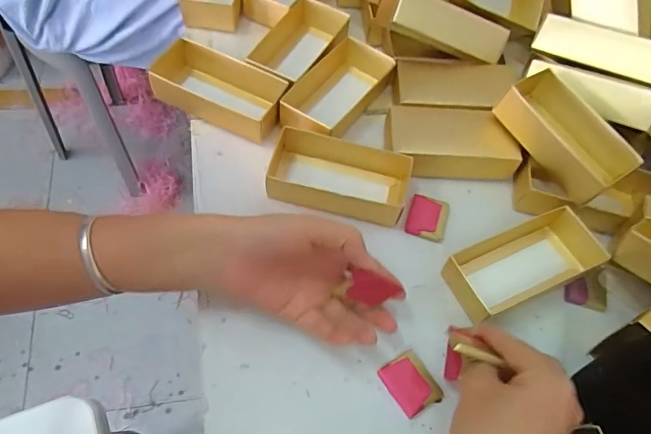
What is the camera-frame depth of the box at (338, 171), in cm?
38.6
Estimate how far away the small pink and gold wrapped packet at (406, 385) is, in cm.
32.8
